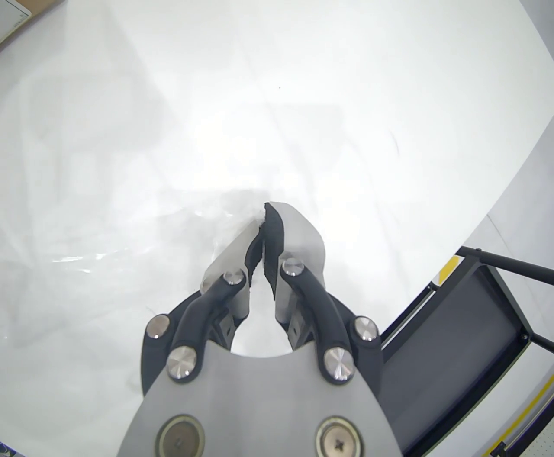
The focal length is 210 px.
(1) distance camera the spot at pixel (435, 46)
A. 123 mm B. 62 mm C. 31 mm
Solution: A. 123 mm
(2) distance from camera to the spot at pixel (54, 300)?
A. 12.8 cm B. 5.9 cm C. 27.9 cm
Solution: A. 12.8 cm
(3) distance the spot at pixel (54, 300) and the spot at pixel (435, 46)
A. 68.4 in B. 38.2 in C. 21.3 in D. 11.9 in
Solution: D. 11.9 in
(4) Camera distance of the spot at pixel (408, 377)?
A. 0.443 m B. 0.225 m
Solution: A. 0.443 m
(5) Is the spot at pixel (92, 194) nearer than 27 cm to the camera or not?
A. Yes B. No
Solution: A. Yes
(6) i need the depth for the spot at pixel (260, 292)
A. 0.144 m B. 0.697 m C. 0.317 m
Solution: A. 0.144 m
